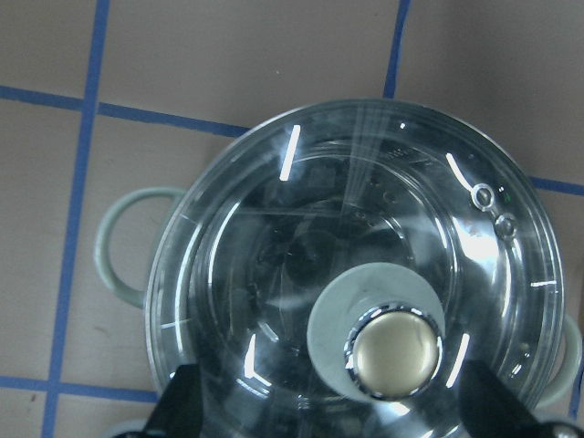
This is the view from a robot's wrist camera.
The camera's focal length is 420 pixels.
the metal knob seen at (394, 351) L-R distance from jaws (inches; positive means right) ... 1.2
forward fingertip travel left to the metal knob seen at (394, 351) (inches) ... 0.9
